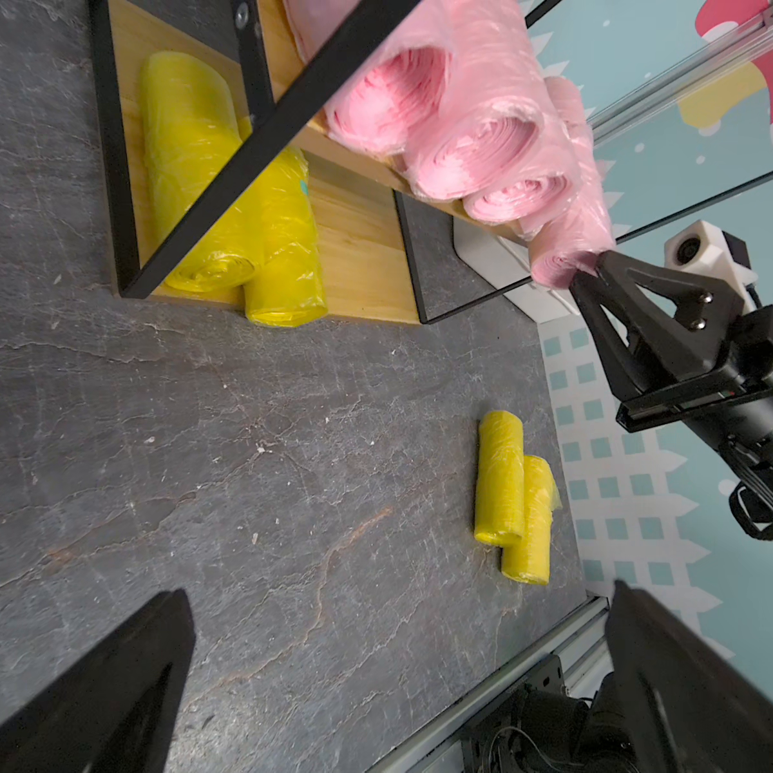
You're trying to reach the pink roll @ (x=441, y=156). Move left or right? right
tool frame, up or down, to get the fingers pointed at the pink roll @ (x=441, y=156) up
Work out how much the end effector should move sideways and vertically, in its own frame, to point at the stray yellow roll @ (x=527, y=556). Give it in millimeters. 141 millimeters right; 277 millimeters down
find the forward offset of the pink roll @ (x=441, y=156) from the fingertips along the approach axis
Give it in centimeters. 14 centimeters
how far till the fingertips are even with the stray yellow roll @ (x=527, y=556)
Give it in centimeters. 26 centimeters
